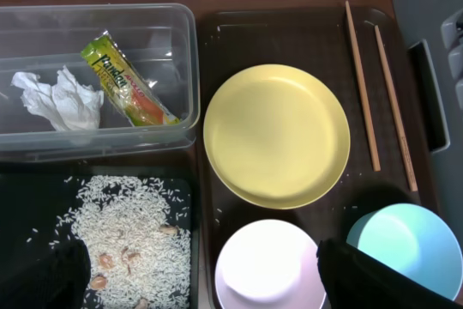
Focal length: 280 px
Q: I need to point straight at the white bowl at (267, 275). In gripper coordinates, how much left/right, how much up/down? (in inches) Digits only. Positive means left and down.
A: [-3.0, 7.8]
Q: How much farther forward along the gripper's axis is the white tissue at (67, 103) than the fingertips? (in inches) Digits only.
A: 9.8
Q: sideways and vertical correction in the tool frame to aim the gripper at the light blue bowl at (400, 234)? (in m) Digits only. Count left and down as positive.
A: [-0.247, 0.167]
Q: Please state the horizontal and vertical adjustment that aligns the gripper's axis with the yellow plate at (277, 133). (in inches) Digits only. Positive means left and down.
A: [-3.9, 2.5]
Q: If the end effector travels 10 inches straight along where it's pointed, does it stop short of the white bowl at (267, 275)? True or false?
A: false
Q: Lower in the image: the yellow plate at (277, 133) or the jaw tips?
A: the jaw tips
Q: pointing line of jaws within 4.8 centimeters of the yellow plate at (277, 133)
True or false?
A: false
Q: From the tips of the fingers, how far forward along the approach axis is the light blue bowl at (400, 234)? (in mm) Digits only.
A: 193
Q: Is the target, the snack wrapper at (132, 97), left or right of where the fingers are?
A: left
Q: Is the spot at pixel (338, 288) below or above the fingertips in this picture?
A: below
